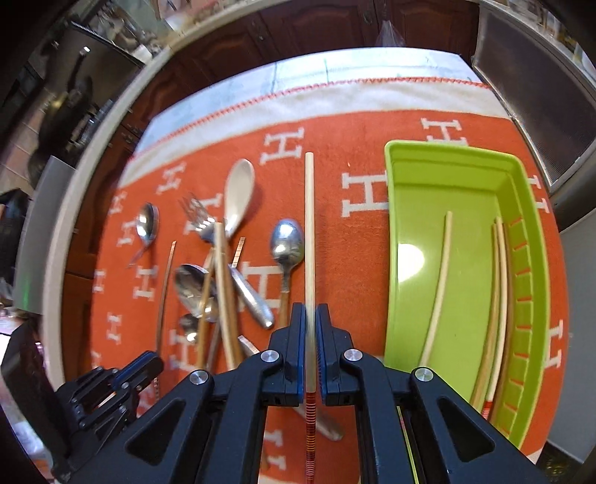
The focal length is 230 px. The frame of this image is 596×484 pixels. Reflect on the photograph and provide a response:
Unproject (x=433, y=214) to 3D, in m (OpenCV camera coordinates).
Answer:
(0.101, -0.032, 0.165)

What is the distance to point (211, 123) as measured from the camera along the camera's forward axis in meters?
0.29

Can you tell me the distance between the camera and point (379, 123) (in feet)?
0.67

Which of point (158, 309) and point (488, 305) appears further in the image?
point (158, 309)

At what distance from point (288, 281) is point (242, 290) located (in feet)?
0.14

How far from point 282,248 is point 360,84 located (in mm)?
235

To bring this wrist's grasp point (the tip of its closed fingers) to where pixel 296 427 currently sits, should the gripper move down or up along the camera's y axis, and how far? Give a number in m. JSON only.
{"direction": "down", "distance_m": 0.105}

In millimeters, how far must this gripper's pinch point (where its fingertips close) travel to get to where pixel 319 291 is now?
48

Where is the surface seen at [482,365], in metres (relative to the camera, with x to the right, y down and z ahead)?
(0.133, 0.085, 0.122)

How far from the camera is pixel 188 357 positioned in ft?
0.63

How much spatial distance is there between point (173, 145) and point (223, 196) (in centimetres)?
19.2

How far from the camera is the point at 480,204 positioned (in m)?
0.15

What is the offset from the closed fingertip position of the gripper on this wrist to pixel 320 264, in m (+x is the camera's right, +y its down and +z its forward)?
(0.009, -0.029, 0.052)

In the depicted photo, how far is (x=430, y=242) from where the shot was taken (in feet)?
0.53

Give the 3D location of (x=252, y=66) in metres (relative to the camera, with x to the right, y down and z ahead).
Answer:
(-0.206, -0.703, 0.624)

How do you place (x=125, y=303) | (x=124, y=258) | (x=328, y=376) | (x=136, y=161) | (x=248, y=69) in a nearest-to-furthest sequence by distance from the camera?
(x=328, y=376), (x=125, y=303), (x=124, y=258), (x=136, y=161), (x=248, y=69)

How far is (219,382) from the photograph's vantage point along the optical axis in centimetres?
6.4

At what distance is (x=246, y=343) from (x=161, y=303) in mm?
121

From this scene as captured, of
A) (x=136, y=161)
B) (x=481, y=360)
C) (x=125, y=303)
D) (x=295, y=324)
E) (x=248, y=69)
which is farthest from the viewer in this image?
(x=248, y=69)

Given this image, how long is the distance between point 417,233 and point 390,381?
0.13m

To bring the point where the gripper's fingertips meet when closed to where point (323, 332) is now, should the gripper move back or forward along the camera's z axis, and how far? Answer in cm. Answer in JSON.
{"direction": "back", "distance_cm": 3.9}

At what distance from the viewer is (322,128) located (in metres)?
0.22

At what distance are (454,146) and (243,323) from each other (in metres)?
0.22

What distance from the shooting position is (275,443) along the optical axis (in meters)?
0.15

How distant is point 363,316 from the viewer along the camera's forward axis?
0.529 ft

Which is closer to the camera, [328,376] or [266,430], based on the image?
[328,376]

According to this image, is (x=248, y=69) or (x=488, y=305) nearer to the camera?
(x=488, y=305)
